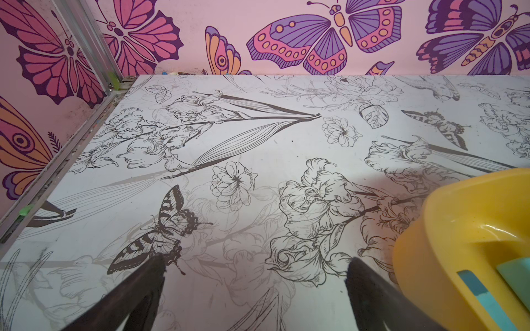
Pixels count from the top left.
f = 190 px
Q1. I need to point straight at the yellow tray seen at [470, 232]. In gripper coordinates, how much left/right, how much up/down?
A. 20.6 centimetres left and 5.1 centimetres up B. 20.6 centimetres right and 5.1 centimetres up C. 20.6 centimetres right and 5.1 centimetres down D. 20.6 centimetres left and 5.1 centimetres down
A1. C. 20.6 centimetres right and 5.1 centimetres down

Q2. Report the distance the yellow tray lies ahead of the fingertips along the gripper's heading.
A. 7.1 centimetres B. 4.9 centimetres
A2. A. 7.1 centimetres

